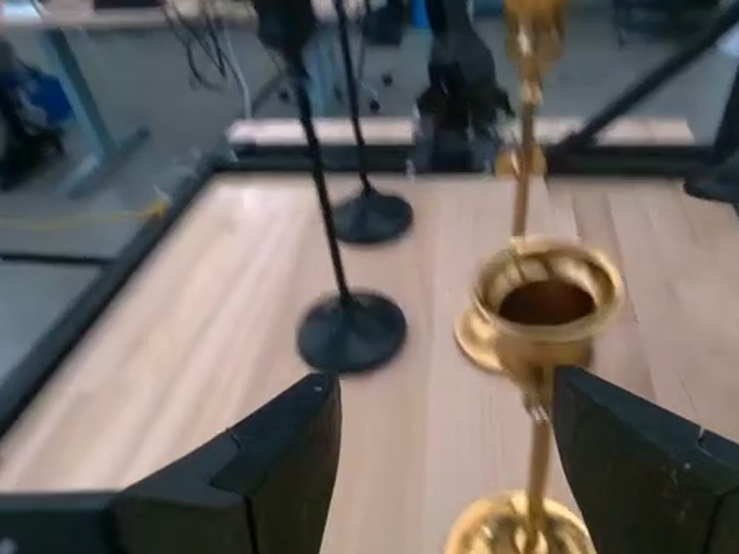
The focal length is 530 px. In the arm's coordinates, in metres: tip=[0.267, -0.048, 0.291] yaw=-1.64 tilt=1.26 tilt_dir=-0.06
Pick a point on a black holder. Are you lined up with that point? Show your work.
Black holder: at (374, 213)
Spot straight below the gripper: below the image
Error right in the image ~ -0.036 m
Error up in the image ~ 0.295 m
Image right, in the arm's axes = (cos(yaw), sin(yaw)) = (cos(-1.64), sin(-1.64)) = (-0.069, -0.998)
Image up, in the arm's axes = (-sin(yaw), cos(yaw)) = (0.998, -0.069)
Move = error right * image right + error up * image up = -0.036 * (-0.069, -0.998) + 0.295 * (0.998, -0.069) = (0.297, 0.016) m
Target = tip + move = (0.267, -0.048) + (0.297, 0.016) = (0.564, -0.032) m
Length of the move = sqrt(0.297**2 + 0.016**2) = 0.297 m
Lined up (within 0.02 m)? 0.297 >= 0.02, so no
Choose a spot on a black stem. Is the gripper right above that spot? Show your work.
Black stem: at (297, 74)
Spot straight below the gripper: below the image
Error right in the image ~ -0.054 m
Error up in the image ~ 0.159 m
Image right, in the arm's axes = (cos(yaw), sin(yaw)) = (cos(-1.64), sin(-1.64)) = (-0.069, -0.998)
Image up, in the arm's axes = (-sin(yaw), cos(yaw)) = (0.998, -0.069)
Move = error right * image right + error up * image up = -0.054 * (-0.069, -0.998) + 0.159 * (0.998, -0.069) = (0.162, 0.043) m
Target = tip + move = (0.267, -0.048) + (0.162, 0.043) = (0.429, -0.005) m
Length of the move = sqrt(0.162**2 + 0.043**2) = 0.168 m
Lined up (within 0.02 m)? 0.168 >= 0.02, so no
